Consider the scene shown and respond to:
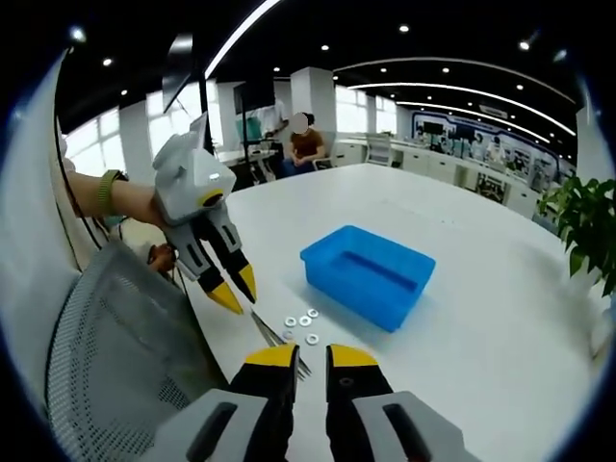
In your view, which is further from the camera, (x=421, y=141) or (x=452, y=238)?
(x=421, y=141)

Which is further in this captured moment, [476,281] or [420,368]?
[476,281]

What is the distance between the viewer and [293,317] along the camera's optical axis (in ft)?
0.83

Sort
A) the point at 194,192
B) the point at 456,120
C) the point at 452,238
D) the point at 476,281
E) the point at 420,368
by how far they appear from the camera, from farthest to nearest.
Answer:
the point at 456,120, the point at 452,238, the point at 476,281, the point at 420,368, the point at 194,192

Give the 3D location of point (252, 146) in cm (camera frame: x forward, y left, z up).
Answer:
(215.8, 69.7, 118.6)

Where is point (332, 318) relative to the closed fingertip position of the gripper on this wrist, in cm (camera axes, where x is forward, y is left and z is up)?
(12.5, -2.4, -3.2)

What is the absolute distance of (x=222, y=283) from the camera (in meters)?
0.21

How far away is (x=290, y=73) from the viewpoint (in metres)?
3.23

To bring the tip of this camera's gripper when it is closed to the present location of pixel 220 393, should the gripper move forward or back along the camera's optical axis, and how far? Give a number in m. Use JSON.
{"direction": "back", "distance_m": 0.074}

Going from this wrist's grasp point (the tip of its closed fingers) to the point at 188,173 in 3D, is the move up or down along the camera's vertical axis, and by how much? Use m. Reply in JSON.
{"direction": "up", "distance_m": 0.124}

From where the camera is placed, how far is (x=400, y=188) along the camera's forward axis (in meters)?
0.72

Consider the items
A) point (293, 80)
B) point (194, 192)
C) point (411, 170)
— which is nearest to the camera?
point (194, 192)

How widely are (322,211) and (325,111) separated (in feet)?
12.81

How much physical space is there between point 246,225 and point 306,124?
189.8 cm

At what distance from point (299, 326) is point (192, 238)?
0.17m

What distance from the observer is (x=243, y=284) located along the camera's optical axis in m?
0.23

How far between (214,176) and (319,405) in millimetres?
237

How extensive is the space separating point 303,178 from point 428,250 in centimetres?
64.3

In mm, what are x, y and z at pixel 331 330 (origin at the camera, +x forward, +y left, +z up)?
(234, -25, -104)

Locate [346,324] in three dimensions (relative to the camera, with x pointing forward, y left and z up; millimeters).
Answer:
(240, -44, -100)

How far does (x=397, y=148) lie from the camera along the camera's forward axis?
7.890ft

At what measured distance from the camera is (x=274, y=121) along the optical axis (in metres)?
2.12

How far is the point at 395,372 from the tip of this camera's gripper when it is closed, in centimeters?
12.7

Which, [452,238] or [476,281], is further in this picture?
[452,238]

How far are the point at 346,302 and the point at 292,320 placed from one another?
0.07m

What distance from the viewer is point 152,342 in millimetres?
165

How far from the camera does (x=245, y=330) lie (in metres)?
0.23
